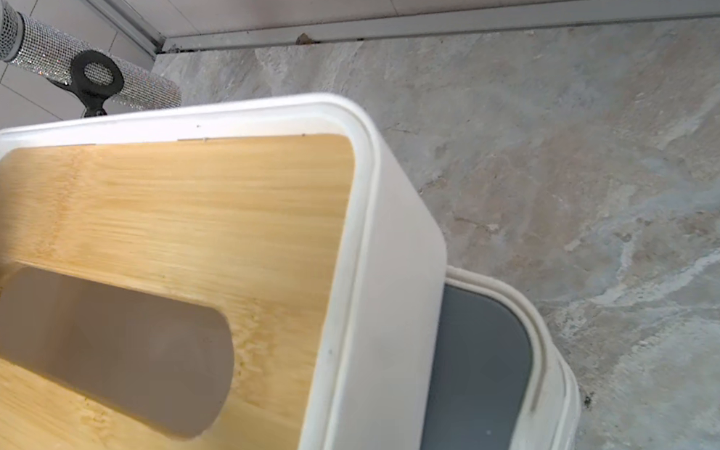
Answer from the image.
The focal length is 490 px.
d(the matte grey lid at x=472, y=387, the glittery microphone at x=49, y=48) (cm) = 38.3
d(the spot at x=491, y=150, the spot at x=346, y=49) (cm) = 20.0
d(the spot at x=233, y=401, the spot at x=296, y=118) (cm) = 7.1
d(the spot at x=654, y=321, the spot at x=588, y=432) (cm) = 8.0
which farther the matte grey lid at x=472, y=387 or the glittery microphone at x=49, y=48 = glittery microphone
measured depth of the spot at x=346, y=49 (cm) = 55.0
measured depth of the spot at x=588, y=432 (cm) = 37.0
